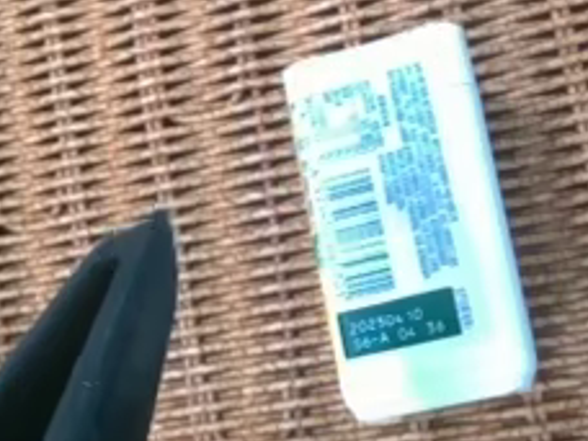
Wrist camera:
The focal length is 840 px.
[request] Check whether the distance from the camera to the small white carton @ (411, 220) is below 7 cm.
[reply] No
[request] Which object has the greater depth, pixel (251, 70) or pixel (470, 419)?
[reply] Pixel (251, 70)
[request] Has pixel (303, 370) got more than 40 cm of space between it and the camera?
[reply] No
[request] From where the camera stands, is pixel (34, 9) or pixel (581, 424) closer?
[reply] Pixel (581, 424)
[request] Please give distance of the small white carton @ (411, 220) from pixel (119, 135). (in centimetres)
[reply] 10.8 cm
